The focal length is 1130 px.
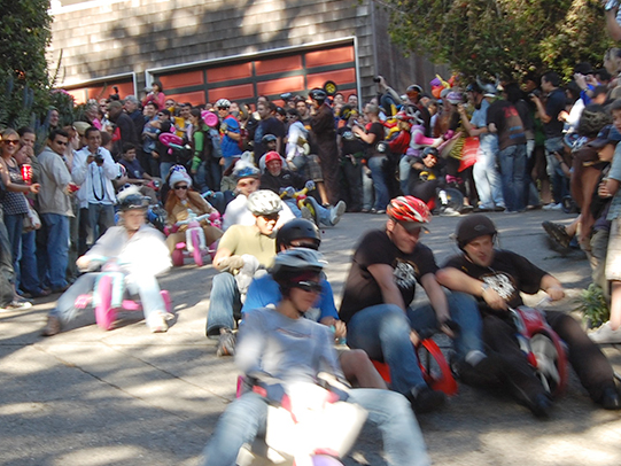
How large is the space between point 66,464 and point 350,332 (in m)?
2.02

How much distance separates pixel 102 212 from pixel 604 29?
26.3 ft

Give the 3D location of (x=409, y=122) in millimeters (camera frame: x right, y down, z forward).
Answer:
(1595, -1780, 18569)

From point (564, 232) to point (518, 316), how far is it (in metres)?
4.18

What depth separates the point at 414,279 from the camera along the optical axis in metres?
7.58

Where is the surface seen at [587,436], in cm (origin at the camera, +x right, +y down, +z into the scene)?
(170, 125, 691)

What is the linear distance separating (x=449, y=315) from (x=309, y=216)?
354 inches

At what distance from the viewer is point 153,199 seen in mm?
16836

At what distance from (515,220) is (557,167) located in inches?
56.8

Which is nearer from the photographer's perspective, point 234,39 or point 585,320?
point 585,320

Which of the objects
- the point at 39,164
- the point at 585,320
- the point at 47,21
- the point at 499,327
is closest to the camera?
the point at 499,327

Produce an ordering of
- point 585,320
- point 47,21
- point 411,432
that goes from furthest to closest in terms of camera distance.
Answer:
1. point 47,21
2. point 585,320
3. point 411,432

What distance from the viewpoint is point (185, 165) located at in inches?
854

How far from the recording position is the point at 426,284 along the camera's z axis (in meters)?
7.42

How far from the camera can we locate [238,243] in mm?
9403

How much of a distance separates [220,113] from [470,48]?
19.7 feet

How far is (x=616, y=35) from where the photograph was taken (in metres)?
12.2

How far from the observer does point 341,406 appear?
5416 millimetres

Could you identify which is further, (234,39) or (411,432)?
(234,39)

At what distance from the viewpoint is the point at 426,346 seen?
289 inches

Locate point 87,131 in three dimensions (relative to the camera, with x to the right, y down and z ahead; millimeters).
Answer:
(-2901, -1316, 14884)

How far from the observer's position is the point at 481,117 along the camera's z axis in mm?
16533

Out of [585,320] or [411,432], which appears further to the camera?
[585,320]
